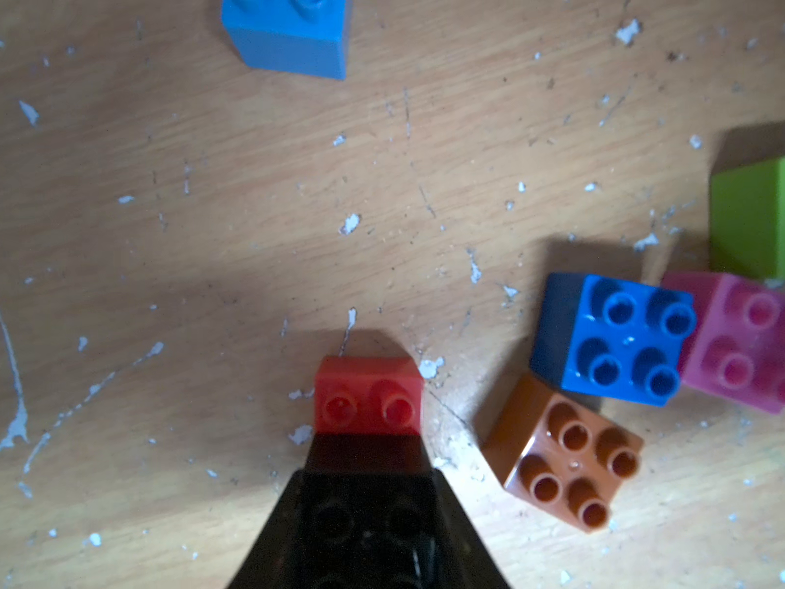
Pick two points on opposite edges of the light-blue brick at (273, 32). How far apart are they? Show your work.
Physical size ≈ 3.1 cm
Opposite edges: (226, 29), (348, 39)
Size in the image = √((348 - 226)² + (39 - 29)²) = 122 px
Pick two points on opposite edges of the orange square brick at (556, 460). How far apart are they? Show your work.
Physical size ≈ 3.0 cm
Opposite edges: (531, 504), (587, 409)
Size in the image = √((587 - 531)² + (504 - 409)²) = 110 px
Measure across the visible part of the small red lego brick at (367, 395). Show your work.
Physical size ≈ 3.1 cm
Opposite edges: (314, 394), (421, 396)
Size in the image = √((421 - 314)² + (396 - 394)²) = 107 px
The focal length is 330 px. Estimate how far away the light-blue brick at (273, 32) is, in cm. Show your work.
Distance = focal length · physical size / size in the image = 330 · 3.1 / 122 = 8.4 cm
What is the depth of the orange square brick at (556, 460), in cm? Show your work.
Distance = focal length · physical size / size in the image = 330 · 3.0 / 110 = 9.0 cm
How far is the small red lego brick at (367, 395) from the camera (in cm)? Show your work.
Distance = focal length · physical size / size in the image = 330 · 3.1 / 107 = 9.6 cm
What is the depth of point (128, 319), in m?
0.11
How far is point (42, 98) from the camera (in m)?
0.10
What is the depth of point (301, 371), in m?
0.11
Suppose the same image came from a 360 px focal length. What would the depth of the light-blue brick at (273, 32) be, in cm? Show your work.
Distance = focal length · physical size / size in the image = 360 · 3.1 / 122 = 9.1 cm
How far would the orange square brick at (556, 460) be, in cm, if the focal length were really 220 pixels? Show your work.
Distance = focal length · physical size / size in the image = 220 · 3.0 / 110 = 6.0 cm
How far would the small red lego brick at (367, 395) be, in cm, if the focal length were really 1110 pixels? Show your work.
Distance = focal length · physical size / size in the image = 1110 · 3.1 / 107 = 32.2 cm
